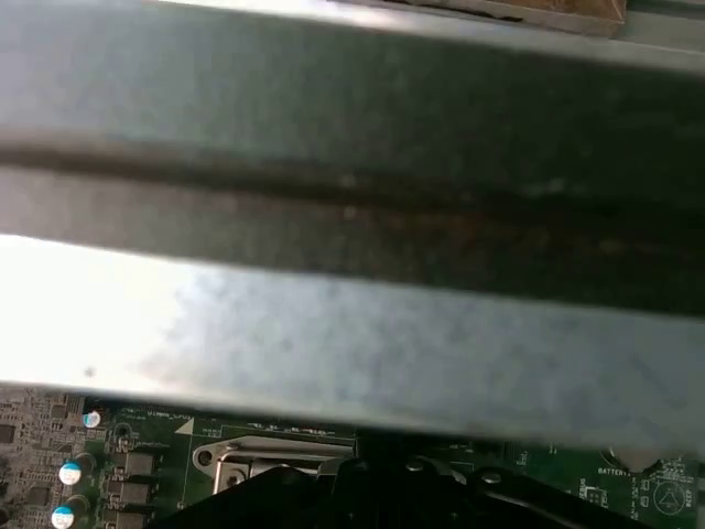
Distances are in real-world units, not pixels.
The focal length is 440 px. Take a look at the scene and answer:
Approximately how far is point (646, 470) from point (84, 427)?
214 mm

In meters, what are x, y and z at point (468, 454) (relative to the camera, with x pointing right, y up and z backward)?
(0.045, -0.071, -0.166)

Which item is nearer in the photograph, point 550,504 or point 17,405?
point 550,504

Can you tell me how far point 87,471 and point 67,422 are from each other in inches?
0.77

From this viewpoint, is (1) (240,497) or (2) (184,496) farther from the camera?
(2) (184,496)

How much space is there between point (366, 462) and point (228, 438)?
0.07 metres

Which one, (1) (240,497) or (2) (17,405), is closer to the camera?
(1) (240,497)

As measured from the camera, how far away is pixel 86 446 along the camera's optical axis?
0.16m

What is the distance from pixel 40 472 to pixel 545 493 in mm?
172

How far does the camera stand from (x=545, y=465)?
0.17 meters

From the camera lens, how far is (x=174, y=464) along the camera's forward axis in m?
0.16

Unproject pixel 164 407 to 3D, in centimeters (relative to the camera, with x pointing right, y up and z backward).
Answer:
(-6.9, -5.2, -16.3)

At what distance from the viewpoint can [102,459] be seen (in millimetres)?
160

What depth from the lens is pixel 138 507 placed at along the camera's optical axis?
157 millimetres

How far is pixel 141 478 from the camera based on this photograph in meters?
0.16

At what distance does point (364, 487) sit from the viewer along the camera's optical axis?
0.326 feet

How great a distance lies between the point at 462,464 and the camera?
0.16m

